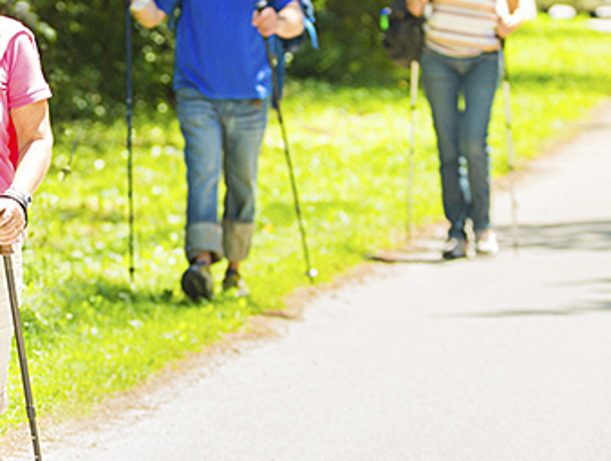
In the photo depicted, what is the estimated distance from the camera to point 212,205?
751 inches

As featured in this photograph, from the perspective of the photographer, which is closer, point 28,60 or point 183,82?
point 28,60

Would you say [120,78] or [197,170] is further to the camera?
[120,78]

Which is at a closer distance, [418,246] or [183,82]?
[183,82]

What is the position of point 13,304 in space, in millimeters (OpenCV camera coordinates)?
(-811, 206, 10144)

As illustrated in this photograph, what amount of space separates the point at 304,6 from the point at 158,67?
68.4ft

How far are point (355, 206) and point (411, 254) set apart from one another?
3147mm

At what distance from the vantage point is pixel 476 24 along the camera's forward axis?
22383 mm

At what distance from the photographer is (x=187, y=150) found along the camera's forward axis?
19.2 metres

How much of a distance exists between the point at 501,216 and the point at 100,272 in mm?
5395

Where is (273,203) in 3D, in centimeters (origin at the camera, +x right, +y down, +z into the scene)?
(-23, -20, 2716)

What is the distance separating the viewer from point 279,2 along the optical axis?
18.7 metres

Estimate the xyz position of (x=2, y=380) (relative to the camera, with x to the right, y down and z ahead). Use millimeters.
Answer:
(-856, 425, 10324)

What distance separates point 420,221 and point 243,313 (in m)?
7.27

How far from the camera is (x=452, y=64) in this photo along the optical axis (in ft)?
74.6

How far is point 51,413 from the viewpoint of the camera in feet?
48.9

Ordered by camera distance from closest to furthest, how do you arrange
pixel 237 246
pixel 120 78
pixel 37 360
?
pixel 37 360
pixel 237 246
pixel 120 78

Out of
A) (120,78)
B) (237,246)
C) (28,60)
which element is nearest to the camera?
(28,60)

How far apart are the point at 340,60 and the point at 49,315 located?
95.3 ft

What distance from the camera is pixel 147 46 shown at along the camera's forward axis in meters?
37.2

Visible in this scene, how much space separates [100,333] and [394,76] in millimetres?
30677

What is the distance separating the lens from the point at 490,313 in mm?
19298

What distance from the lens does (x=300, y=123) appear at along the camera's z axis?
38263 mm
